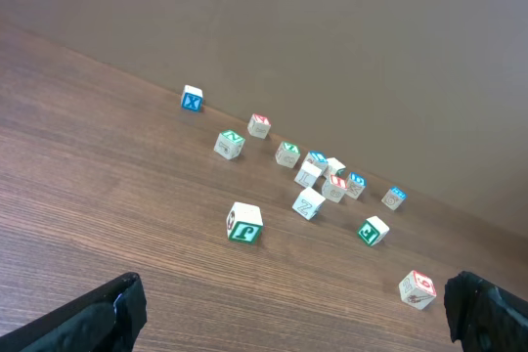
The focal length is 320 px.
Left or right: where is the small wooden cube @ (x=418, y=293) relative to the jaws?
right
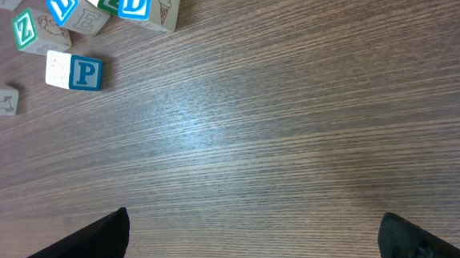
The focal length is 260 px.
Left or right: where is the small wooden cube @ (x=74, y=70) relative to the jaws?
left
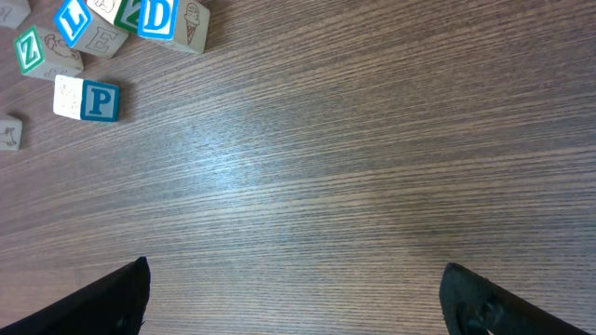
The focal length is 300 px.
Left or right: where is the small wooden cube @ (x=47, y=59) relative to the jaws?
left
